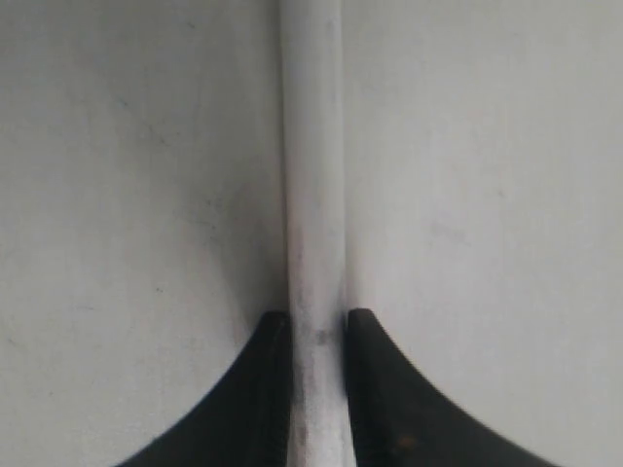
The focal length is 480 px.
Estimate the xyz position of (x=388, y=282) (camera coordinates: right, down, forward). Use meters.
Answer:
(0.022, 0.019, 0.133)

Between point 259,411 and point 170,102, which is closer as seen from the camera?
point 259,411

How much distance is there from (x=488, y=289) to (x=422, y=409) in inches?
3.05

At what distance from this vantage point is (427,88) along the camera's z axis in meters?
0.129

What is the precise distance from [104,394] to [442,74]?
0.117 meters

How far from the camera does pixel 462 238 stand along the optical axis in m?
0.138

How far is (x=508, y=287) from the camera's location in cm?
14.5

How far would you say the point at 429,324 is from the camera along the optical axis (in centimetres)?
13.8

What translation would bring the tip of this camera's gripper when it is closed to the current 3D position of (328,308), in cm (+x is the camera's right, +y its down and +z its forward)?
(0.3, -1.0, 0.0)

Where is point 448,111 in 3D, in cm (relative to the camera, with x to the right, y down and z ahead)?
(3.8, -2.8, 13.2)

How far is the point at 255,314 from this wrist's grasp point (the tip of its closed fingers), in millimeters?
18

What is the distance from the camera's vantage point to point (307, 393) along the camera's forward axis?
4.71 inches

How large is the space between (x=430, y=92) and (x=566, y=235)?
0.064 metres

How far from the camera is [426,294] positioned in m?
0.137

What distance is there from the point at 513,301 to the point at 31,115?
0.448ft

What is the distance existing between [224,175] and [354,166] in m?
0.034

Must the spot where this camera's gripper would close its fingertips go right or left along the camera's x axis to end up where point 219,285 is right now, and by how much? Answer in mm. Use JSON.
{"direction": "left", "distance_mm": 24}

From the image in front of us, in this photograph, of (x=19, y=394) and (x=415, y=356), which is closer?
(x=19, y=394)

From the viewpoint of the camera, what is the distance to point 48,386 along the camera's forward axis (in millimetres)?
110

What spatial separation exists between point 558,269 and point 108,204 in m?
0.131

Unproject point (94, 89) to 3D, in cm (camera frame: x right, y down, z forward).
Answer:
(-4.7, -2.7, 10.6)

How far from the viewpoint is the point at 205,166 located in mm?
115

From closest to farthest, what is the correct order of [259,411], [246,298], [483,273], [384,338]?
[259,411] → [384,338] → [246,298] → [483,273]

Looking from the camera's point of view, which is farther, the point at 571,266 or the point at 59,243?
the point at 571,266

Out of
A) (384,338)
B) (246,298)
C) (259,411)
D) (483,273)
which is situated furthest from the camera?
(483,273)

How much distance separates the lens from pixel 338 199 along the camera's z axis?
121 millimetres

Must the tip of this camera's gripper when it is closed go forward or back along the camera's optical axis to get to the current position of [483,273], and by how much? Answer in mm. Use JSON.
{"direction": "forward", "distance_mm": 22}
